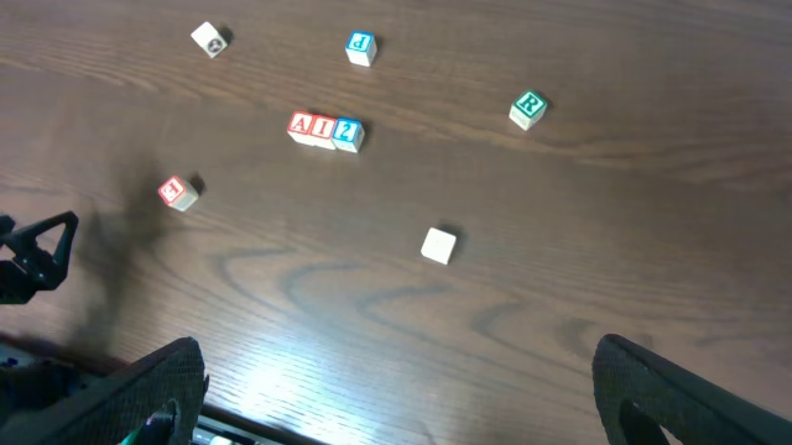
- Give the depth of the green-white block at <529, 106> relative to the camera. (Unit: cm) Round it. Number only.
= 47
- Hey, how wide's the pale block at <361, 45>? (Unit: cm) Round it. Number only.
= 4
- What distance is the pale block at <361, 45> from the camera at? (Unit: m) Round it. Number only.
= 0.53
